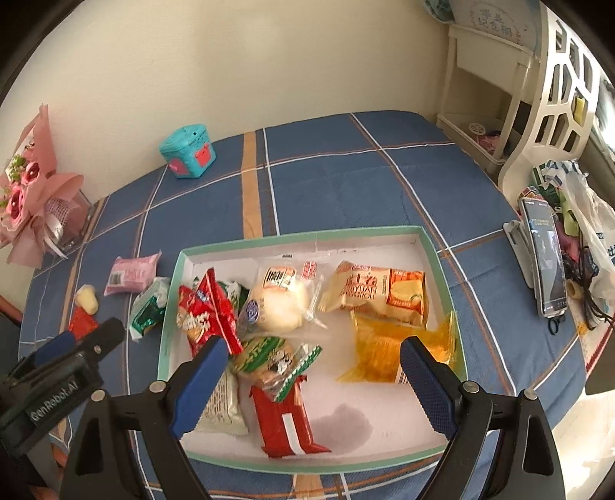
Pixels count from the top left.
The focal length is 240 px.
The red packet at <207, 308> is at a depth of 17.7 centimetres.
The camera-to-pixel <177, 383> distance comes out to 6.9 centimetres.
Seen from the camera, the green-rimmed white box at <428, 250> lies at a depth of 23.7 centimetres.
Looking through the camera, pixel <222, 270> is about 27.0 centimetres away.
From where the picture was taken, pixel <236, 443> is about 17.6 centimetres away.
